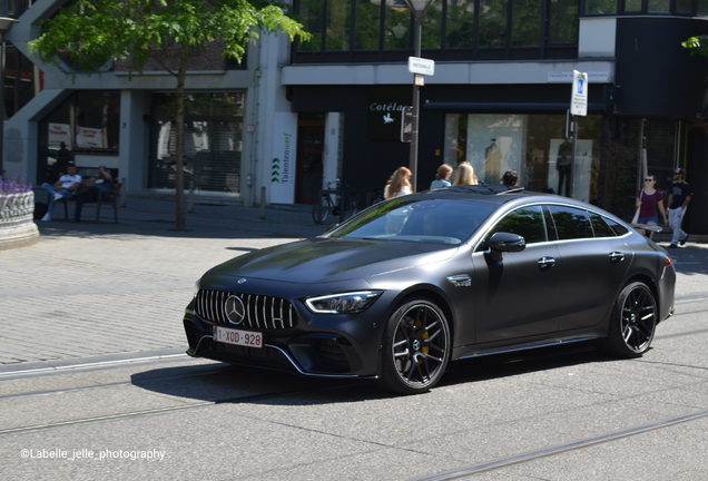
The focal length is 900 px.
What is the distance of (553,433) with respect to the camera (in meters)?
5.32

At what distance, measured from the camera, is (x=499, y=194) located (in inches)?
299

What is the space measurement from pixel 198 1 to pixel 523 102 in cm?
1017

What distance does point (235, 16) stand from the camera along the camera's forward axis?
733 inches

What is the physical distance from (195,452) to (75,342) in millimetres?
3493

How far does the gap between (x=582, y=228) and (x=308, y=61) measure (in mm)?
22024

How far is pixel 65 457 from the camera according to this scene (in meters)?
4.59

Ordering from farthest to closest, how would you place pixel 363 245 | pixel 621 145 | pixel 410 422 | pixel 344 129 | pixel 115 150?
pixel 115 150
pixel 344 129
pixel 621 145
pixel 363 245
pixel 410 422

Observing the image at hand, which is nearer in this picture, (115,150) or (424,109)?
(424,109)

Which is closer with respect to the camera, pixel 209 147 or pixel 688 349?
pixel 688 349

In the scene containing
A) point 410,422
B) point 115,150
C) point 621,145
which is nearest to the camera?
point 410,422

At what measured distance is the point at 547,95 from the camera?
80.6ft

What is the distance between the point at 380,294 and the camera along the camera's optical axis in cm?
591

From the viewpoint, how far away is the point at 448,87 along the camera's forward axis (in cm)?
2619

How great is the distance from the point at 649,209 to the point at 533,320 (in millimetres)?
12790

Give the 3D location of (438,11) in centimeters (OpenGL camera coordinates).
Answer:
(245, 667, -2612)

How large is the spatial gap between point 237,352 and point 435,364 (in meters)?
1.39

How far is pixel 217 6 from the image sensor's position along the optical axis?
19.4m

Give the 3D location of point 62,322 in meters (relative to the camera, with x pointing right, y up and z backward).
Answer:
(-2.83, -0.79, -8.70)

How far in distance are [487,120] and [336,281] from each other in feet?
68.3

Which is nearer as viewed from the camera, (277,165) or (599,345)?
(599,345)

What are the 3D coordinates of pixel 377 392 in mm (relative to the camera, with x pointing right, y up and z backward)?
(169, -1070, -6309)

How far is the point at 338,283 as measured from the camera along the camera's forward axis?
590 centimetres
